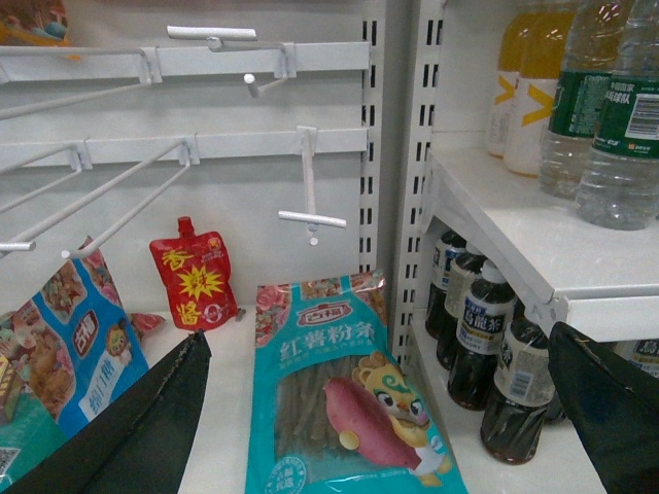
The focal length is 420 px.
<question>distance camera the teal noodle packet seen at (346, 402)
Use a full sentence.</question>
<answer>The camera is separated from the teal noodle packet seen at (346, 402) by 42.9 centimeters.</answer>
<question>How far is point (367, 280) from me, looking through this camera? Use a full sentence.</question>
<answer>Along the camera's viewing axis, point (367, 280) is 64.7 centimeters out.</answer>
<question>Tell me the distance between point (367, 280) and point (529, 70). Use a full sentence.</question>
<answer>The distance of point (367, 280) from point (529, 70) is about 35.7 centimeters.</answer>
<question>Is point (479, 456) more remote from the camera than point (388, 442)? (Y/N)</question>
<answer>Y</answer>
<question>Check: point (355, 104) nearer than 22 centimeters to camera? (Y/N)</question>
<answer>N</answer>
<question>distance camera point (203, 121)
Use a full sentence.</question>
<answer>The z-distance from the camera to point (203, 121) is 51.7 centimeters.</answer>
